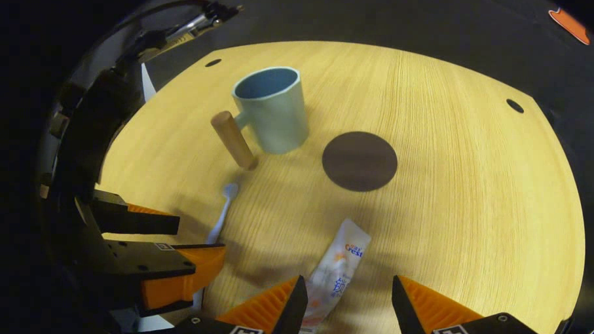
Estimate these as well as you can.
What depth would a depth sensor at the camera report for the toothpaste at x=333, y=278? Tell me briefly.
The range from the camera to the toothpaste at x=333, y=278 is 15.6 cm.
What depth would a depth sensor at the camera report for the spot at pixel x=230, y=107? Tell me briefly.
The range from the camera to the spot at pixel x=230, y=107 is 35.7 cm.
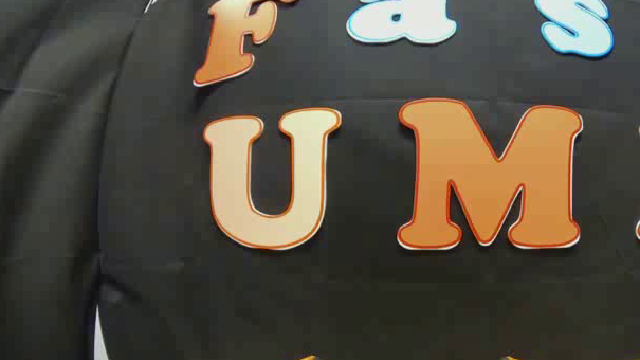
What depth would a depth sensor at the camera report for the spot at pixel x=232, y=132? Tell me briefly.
The range from the camera to the spot at pixel x=232, y=132 is 66.1 cm.
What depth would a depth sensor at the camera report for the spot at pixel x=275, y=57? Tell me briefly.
The range from the camera to the spot at pixel x=275, y=57 is 66.5 cm.
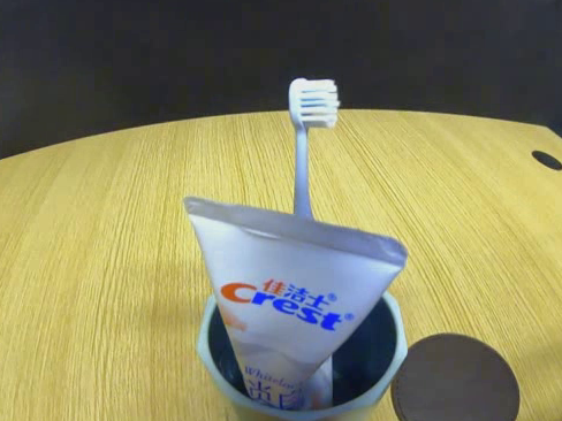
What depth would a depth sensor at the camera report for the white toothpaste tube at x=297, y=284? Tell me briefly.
The range from the camera to the white toothpaste tube at x=297, y=284 is 8.9 cm.
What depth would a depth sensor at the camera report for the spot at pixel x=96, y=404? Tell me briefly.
The range from the camera to the spot at pixel x=96, y=404 is 18.6 cm.
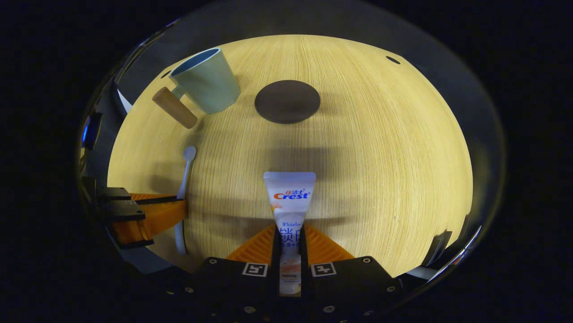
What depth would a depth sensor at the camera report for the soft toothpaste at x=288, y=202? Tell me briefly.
The range from the camera to the soft toothpaste at x=288, y=202 is 12.9 cm.
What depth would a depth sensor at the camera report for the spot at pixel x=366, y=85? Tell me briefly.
The range from the camera to the spot at pixel x=366, y=85 is 18.2 cm.
